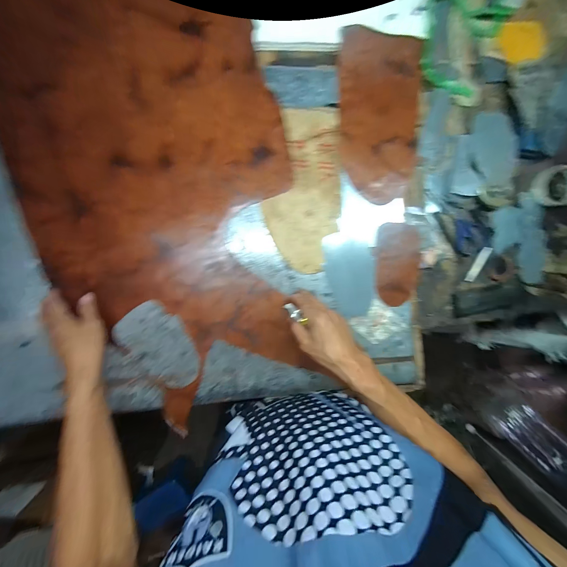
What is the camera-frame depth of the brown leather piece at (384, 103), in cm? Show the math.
Opposite edges: (382, 32), (375, 204)
Real size parallel to the image plane ≈ 34.3 cm
Size in pixels = √((382 − 375)² + (204 − 32)²) = 172 px
Focal length ≈ 250 px
Distance from the camera = focal length × real size ÷ size in pixels = 250 × 34.3 ÷ 172 = 49.9 cm
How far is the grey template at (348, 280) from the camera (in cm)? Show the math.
Opposite edges: (343, 234), (348, 318)
Real size parallel to the image plane ≈ 16.7 cm
Size in pixels = √((348 − 343)² + (318 − 234)²) = 84 px
Distance from the camera = focal length × real size ÷ size in pixels = 250 × 16.7 ÷ 84 = 49.7 cm
